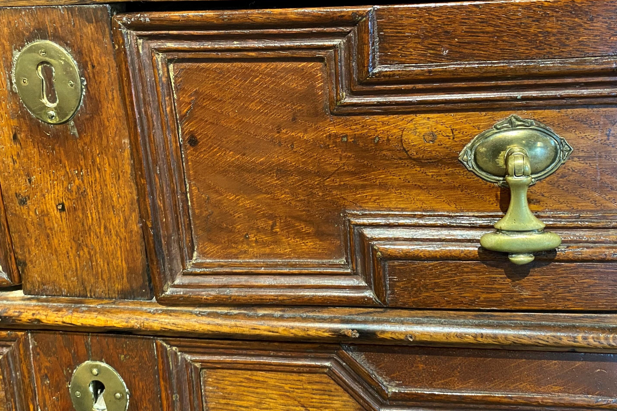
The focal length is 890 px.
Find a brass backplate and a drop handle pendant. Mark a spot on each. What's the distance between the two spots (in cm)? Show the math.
Brass backplate: pixel (515, 137), depth ≈ 40.2 cm
Drop handle pendant: pixel (517, 172), depth ≈ 39.4 cm
Gap across the image ≈ 1.7 cm
Depth gap = 40.2 - 39.4 = 0.8 cm
Total distance = √(gap across the image² + depth gap²) = √(1.7² + 0.8²) = 1.9 cm
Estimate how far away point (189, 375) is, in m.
0.46
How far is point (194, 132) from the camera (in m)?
0.42
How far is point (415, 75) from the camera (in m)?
0.40
